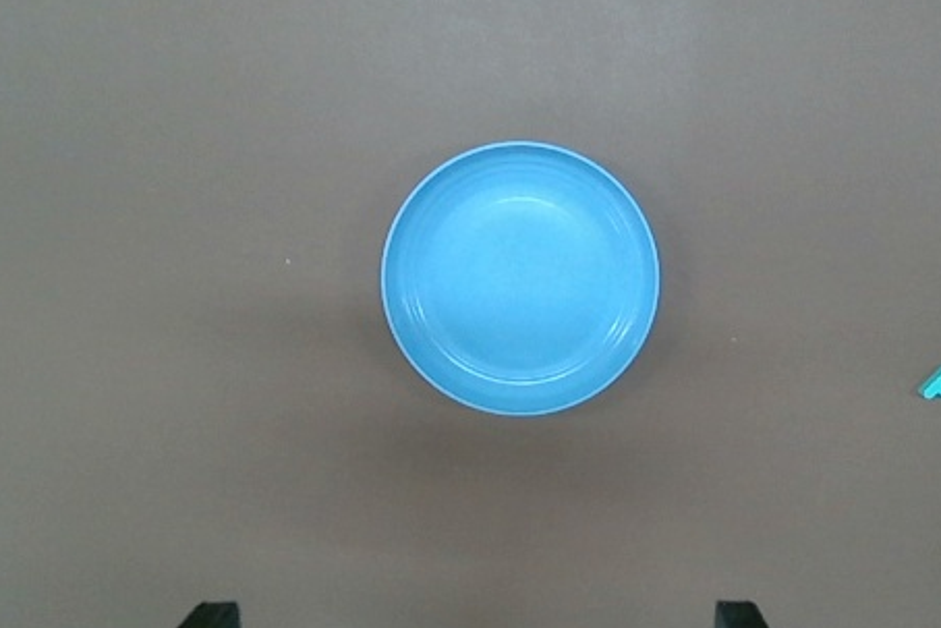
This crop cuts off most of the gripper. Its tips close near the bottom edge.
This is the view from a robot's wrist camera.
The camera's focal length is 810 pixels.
My fingers reach the blue plate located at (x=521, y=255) once I move 0.00 m right, 0.07 m up and 0.43 m forward.
